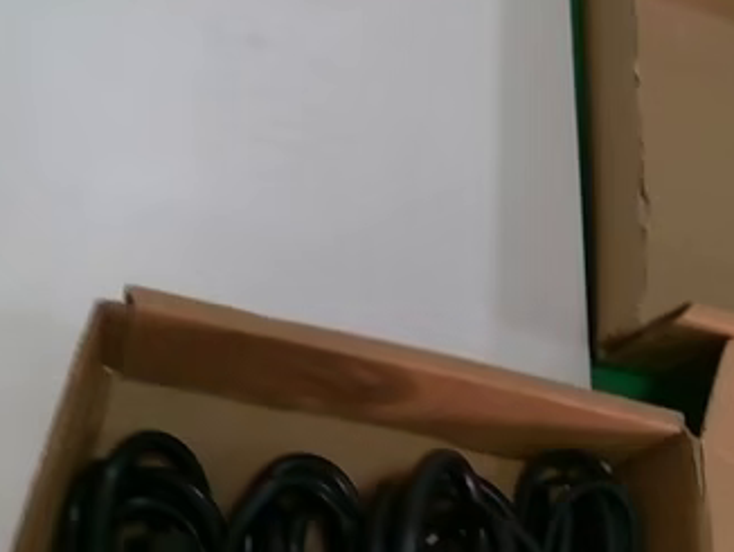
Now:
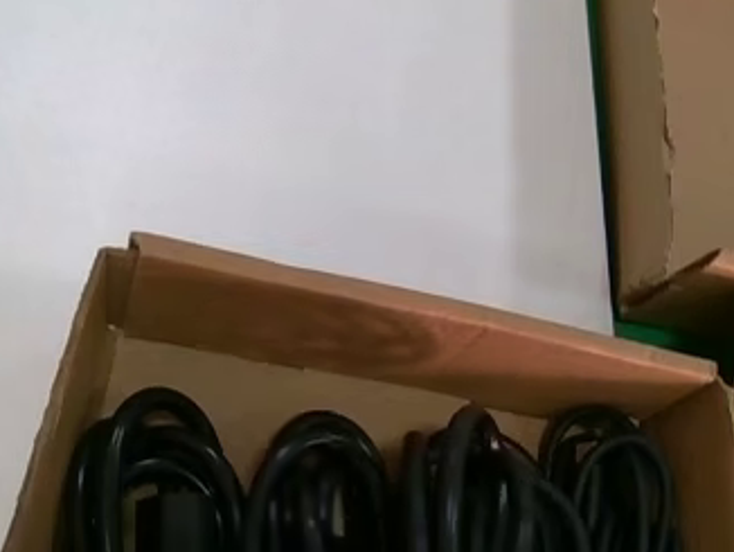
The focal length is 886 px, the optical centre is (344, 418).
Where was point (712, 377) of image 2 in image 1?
[679, 427]
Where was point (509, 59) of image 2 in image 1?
[497, 109]
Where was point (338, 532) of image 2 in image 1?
out of view
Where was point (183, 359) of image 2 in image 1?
[175, 400]
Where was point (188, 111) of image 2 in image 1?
[184, 159]
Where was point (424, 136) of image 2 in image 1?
[412, 184]
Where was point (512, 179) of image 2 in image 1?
[496, 226]
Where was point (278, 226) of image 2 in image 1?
[268, 271]
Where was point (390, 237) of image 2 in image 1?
[377, 283]
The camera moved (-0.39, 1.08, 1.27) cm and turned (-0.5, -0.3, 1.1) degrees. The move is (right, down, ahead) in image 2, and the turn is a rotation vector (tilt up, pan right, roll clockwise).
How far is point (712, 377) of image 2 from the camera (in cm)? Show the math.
In image 1: (679, 427)
Lens distortion: small
Corrected for the turn = (679, 427) rotated by (0.5, 0.3, -1.1) degrees = (684, 413)
Parallax in y = 413 − 377 = 36 px
Pixels from centre = 413 − 418 = -5 px
Depth = (focal length × move down − pixels from centre × move ahead) ÷ parallax = (886 × 1.08 − (-5) × 1.27) ÷ 36 = (956.88 − (-6.35)) ÷ 36 = 963.23 ÷ 36 = 26.8 cm
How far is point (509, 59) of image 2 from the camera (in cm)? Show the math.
In image 1: (497, 109)
Lens distortion: small
Corrected for the turn = (497, 109) rotated by (0.5, 0.3, -1.1) degrees = (496, 97)
Parallax in y = 97 − 59 = 38 px
Pixels from centre = 97 − 418 = -321 px
Depth = (focal length × move down − pixels from centre × move ahead) ÷ parallax = (886 × 1.08 − (-321) × 1.27) ÷ 38 = (956.88 − (-407.67)) ÷ 38 = 1364.55 ÷ 38 = 35.9 cm
